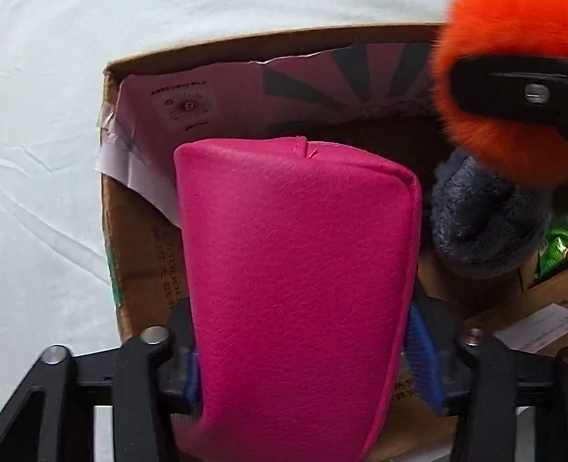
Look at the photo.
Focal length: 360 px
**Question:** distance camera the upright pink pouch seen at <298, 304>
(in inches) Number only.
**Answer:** 3.2

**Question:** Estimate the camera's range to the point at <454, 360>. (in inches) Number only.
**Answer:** 2.9

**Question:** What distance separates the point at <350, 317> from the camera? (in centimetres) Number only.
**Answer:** 8.2

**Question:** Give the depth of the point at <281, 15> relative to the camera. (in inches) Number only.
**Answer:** 8.9

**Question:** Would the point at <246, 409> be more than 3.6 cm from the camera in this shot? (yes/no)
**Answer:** yes

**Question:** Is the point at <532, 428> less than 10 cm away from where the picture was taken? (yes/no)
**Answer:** no

